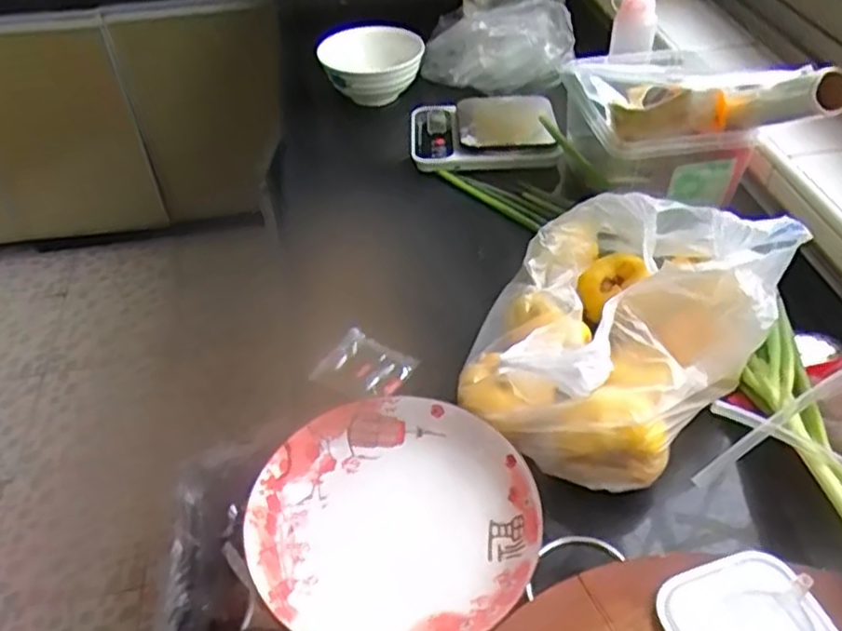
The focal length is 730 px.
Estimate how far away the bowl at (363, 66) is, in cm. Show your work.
Edge pixels: (315, 50), (425, 50)
Physical size ~ 14.6 cm
Apparent size = 425 - 315 = 110 px
Distance from the camera = focal length * physical size / apparent size = 730 * 14.6 / 110 = 96.9 cm
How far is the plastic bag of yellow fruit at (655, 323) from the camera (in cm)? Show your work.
Edge pixels: (711, 207), (551, 476)
Physical size ~ 25.2 cm
Apparent size = sqrt((711 - 551)**2 + (476 - 207)**2) = 313 px
Distance from the camera = focal length * physical size / apparent size = 730 * 25.2 / 313 = 58.8 cm
